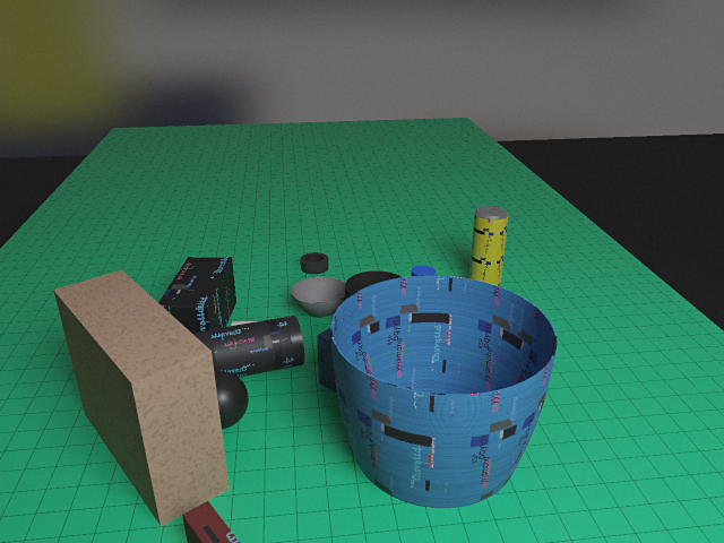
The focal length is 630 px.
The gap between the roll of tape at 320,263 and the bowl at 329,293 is 83mm.
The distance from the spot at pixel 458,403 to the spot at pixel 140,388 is 274mm.
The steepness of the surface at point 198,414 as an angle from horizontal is 90°.
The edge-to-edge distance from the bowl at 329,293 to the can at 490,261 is 212mm.
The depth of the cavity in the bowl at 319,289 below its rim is 34mm.
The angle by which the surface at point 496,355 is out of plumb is 9°.
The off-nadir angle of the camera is 63°.
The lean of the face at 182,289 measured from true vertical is 90°.
